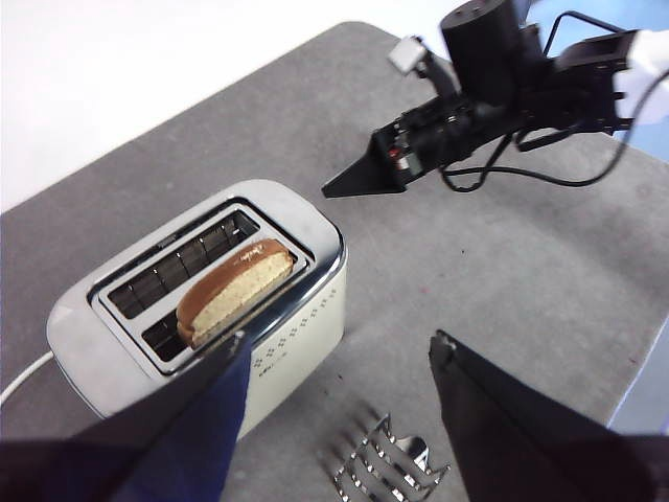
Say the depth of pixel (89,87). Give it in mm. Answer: ~686 millimeters
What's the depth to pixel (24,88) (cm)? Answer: ~61.8 centimeters
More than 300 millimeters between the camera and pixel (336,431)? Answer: yes
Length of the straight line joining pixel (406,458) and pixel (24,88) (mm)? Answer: ~654 millimeters
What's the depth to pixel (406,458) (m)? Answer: ~0.497 meters
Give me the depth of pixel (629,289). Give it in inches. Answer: ~24.6 inches
